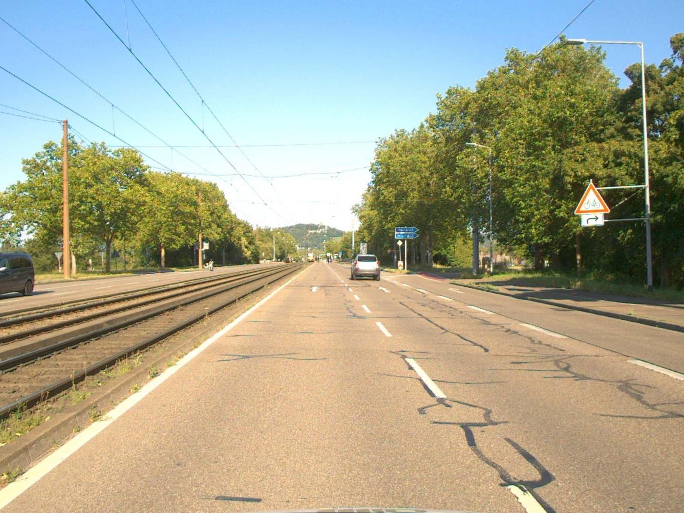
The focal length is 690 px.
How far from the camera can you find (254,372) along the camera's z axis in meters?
9.10

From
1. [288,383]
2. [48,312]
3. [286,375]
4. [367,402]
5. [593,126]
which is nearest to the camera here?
[367,402]

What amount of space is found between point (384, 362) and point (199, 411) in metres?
3.79

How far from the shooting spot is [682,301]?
20878 millimetres

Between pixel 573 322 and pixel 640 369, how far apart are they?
691 centimetres

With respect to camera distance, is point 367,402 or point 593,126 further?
point 593,126

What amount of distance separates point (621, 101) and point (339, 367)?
105 ft

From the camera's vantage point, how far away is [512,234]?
5114 cm

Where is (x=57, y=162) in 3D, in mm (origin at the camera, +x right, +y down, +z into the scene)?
(-27598, -8663, 66658)

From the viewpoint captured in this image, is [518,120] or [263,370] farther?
[518,120]

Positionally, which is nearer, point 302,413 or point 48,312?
point 302,413

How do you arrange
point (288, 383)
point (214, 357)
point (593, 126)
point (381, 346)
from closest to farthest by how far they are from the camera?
point (288, 383), point (214, 357), point (381, 346), point (593, 126)

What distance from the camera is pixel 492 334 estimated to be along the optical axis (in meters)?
13.9

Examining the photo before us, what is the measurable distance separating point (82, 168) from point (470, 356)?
215 feet

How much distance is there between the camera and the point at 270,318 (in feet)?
56.6

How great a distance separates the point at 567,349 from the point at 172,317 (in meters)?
11.1

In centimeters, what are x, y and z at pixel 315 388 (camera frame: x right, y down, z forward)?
(-31, 148, 813)

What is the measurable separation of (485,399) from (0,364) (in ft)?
22.6

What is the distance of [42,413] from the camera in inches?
295

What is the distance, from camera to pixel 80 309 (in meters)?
21.9

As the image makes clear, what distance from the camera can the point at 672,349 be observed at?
1190 centimetres

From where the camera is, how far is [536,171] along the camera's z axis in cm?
3903

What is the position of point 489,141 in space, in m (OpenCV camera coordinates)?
(10.74, -7.98, 50.25)
